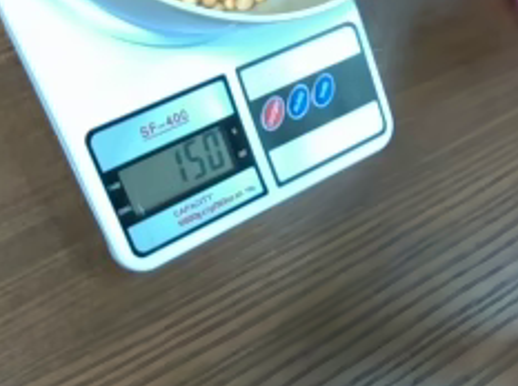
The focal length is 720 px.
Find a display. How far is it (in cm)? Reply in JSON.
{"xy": [187, 165], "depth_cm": 30.1}
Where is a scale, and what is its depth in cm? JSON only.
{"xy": [207, 120], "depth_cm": 30.3}
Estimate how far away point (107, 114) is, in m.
0.283
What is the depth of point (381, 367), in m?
0.363
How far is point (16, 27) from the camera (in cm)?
26.9
